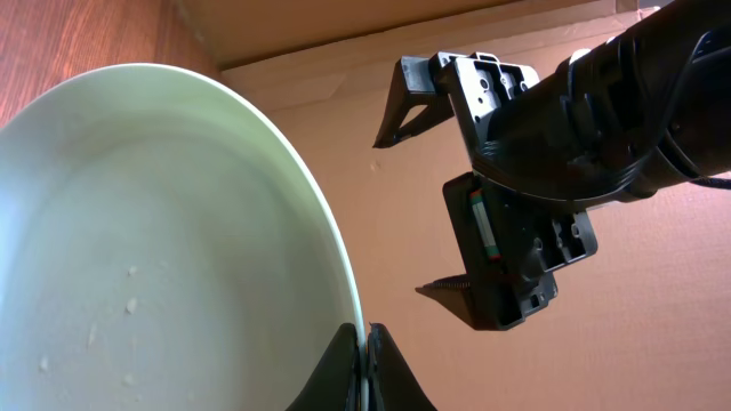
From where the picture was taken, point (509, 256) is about 15.6 cm away.
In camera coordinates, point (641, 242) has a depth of 50.8 cm.
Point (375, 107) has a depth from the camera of 71.4 cm.
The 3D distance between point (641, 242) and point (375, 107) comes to 47.9 cm.
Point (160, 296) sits 13.6 cm from the camera.
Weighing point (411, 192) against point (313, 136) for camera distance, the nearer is point (411, 192).
